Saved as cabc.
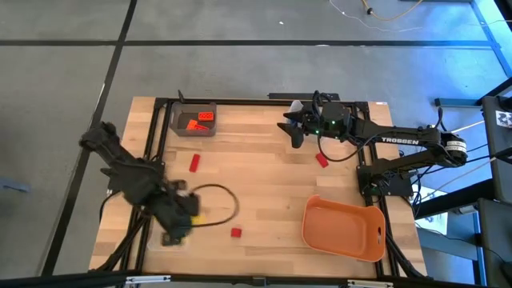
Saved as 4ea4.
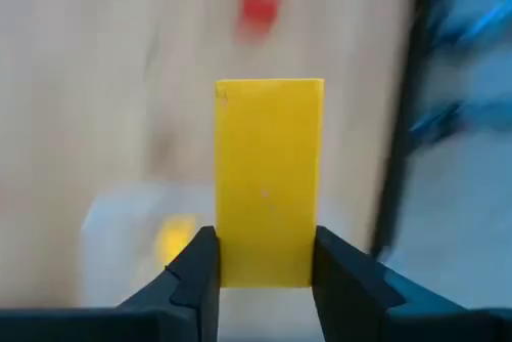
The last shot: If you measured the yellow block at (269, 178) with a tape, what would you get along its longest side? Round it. 0.06 metres
